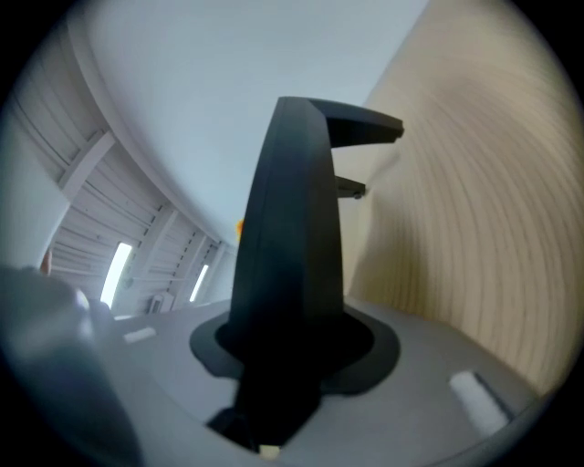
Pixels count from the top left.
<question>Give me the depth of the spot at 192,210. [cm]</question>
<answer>About 197.1 cm.</answer>
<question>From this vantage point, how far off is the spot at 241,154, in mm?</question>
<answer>Maybe 699 mm.</answer>
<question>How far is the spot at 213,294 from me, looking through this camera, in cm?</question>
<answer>The camera is 356.8 cm from the spot at 213,294.</answer>
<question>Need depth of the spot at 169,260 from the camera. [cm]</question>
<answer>234.4 cm or so.</answer>
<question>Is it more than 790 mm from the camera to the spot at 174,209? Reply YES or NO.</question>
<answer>YES</answer>
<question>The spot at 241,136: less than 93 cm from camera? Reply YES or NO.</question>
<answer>YES</answer>
